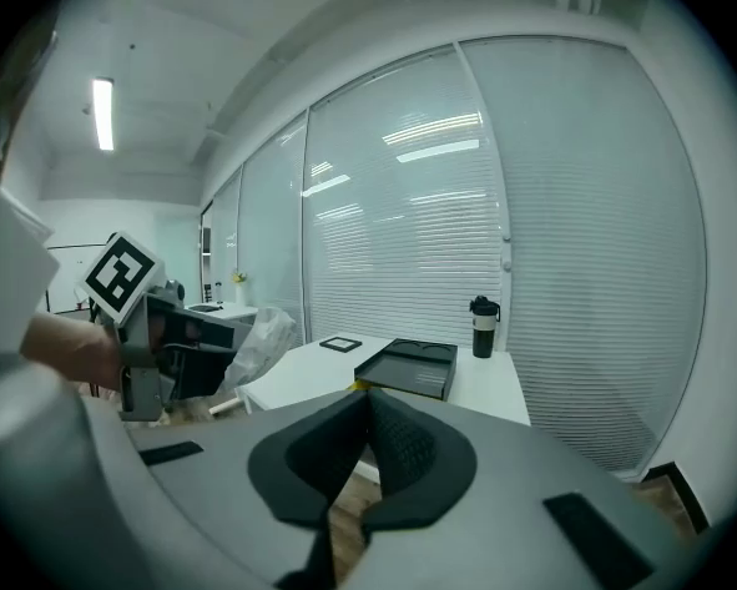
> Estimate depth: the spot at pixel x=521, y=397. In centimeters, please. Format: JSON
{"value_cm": 33.1}
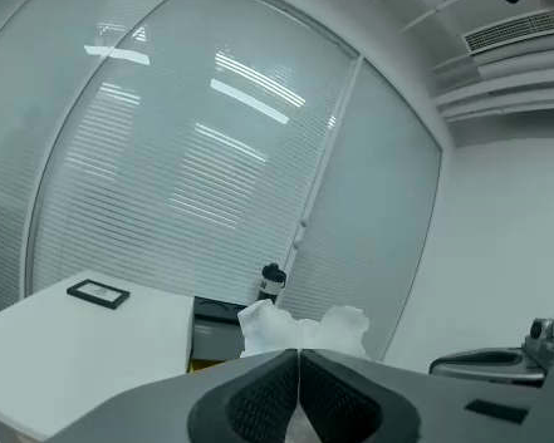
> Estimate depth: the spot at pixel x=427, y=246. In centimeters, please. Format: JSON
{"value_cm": 118.7}
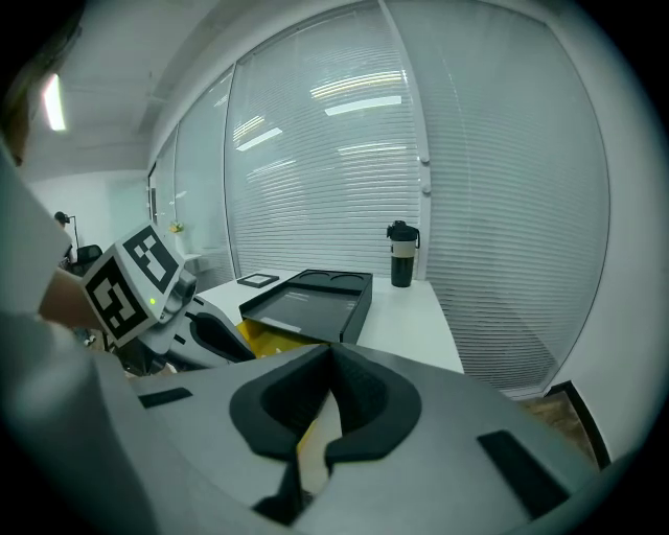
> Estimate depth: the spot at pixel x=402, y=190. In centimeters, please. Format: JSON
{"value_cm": 49.9}
